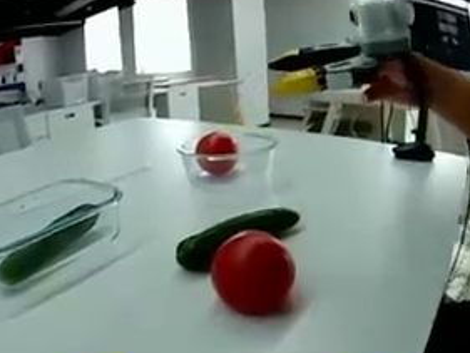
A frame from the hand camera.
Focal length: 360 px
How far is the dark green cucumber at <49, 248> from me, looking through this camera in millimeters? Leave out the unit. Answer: 329
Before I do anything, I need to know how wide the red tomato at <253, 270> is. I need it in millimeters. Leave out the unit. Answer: 67
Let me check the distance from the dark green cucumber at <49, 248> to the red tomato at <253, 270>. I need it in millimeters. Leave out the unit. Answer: 210
